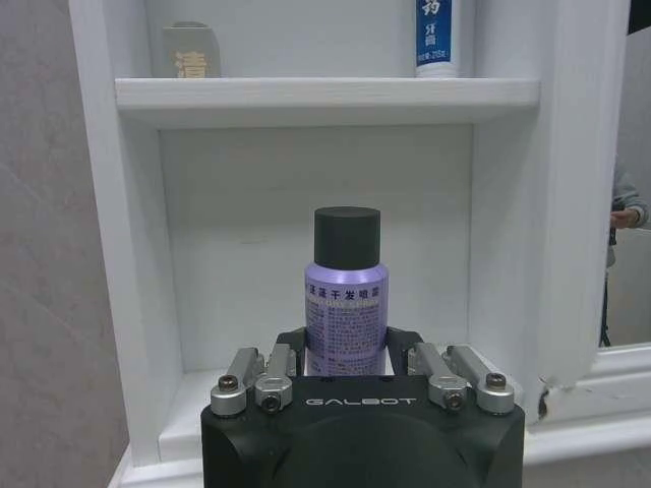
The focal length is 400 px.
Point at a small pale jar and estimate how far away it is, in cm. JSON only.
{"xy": [191, 51], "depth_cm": 25.5}
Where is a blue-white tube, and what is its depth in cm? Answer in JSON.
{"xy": [439, 36], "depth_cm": 30.5}
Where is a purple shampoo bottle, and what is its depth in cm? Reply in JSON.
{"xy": [346, 315], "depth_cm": 19.4}
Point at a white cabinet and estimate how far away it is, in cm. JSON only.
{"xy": [327, 94], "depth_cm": 23.9}
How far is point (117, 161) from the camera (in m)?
0.224
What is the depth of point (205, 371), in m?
0.350
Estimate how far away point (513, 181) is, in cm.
29.7
